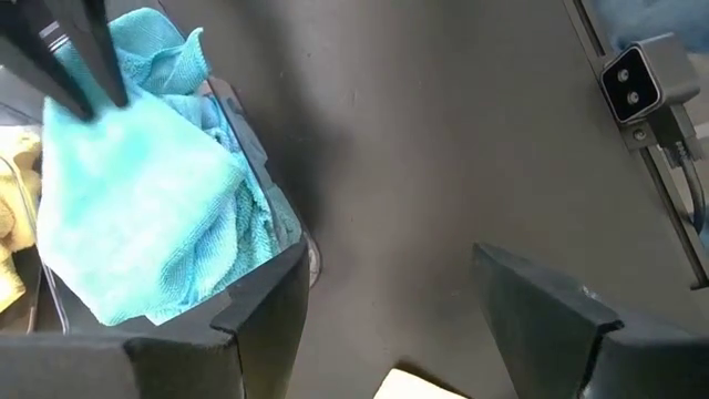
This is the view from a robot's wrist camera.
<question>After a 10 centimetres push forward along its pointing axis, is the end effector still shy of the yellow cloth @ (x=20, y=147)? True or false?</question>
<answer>True.</answer>
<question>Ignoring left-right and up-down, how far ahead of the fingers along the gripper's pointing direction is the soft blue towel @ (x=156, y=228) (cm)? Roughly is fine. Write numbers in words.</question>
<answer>Nine centimetres.</answer>
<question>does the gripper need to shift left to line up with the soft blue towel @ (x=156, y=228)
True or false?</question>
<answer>True.</answer>
